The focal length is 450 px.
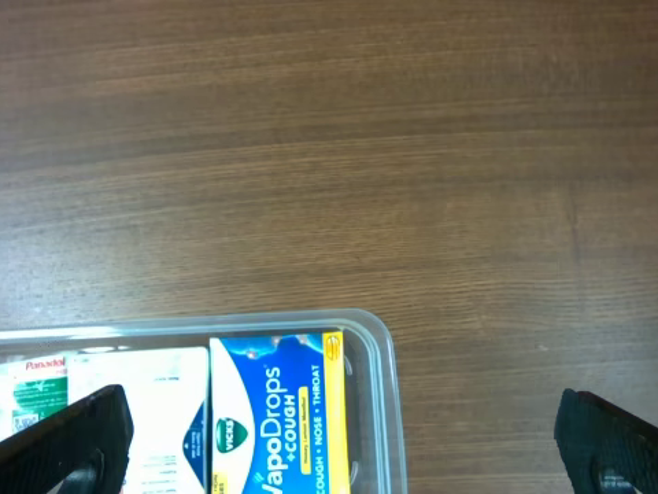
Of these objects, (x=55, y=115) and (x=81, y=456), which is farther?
(x=55, y=115)

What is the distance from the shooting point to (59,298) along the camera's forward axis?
12.52 inches

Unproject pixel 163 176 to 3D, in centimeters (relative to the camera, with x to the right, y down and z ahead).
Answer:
(-12.1, -5.2, 33.4)

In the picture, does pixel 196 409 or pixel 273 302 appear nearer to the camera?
pixel 196 409

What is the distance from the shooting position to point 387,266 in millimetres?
314

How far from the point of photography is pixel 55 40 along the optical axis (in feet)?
1.18

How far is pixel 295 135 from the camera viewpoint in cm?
33.7

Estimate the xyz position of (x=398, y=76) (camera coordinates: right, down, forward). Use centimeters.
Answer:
(5.4, -13.3, 34.3)

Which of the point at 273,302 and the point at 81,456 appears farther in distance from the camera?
the point at 273,302

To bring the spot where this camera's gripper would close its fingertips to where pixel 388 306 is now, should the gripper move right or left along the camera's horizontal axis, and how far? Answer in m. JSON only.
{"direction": "right", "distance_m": 0.036}

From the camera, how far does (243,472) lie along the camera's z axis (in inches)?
9.95

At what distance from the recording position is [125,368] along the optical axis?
0.873ft

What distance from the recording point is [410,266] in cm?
31.4

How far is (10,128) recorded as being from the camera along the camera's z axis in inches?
13.61

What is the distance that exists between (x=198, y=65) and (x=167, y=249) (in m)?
0.15

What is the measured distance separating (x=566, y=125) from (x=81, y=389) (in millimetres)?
376

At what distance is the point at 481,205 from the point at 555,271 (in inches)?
2.77

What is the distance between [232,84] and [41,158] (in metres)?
0.15

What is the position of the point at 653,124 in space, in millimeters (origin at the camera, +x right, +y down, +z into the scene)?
(252, -95, 327)

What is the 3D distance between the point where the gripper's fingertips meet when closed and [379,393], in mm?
214

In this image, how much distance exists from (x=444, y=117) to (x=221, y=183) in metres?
0.17

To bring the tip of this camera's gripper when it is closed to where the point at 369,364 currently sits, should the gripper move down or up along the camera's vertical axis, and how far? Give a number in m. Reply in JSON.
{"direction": "down", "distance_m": 0.045}

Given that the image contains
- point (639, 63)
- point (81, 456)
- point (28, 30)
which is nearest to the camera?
point (81, 456)

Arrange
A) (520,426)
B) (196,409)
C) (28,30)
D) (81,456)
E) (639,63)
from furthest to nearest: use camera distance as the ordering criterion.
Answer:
(28,30) > (639,63) > (520,426) > (196,409) > (81,456)

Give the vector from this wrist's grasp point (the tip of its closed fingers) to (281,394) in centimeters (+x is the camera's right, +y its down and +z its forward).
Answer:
(-3.3, 5.2, 16.7)

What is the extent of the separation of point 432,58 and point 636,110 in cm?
16.5

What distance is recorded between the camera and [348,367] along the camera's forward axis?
301 mm
